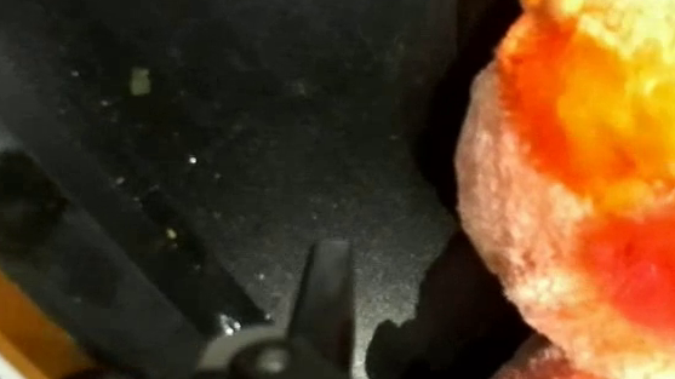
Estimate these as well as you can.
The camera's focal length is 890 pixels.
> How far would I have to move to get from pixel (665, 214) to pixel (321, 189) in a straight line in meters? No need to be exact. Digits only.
0.10
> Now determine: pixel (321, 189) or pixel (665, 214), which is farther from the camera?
pixel (321, 189)
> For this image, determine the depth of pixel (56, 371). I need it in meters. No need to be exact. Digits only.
0.18
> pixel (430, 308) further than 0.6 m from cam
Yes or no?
No
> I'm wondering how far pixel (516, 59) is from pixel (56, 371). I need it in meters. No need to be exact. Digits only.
0.12
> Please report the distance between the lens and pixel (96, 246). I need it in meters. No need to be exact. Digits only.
0.19
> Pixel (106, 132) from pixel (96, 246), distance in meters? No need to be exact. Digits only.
0.05
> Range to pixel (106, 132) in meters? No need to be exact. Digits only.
0.24
